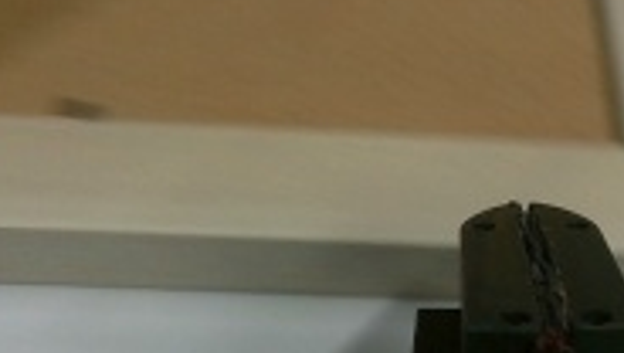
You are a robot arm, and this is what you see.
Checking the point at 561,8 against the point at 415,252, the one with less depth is the point at 415,252.
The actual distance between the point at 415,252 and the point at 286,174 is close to three centimetres.
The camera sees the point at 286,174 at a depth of fifteen centimetres.
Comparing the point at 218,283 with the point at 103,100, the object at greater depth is the point at 103,100.
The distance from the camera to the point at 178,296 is fourteen centimetres.
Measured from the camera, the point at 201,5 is nineteen centimetres away.
